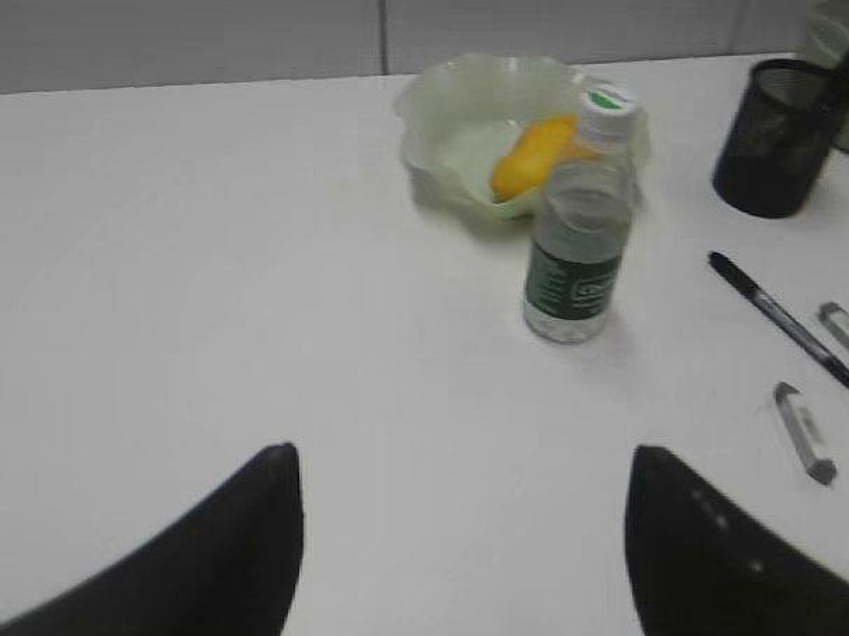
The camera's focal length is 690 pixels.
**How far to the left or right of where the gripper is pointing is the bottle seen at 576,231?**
right by 70 millimetres

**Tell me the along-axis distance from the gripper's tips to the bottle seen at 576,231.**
roughly 288 millimetres

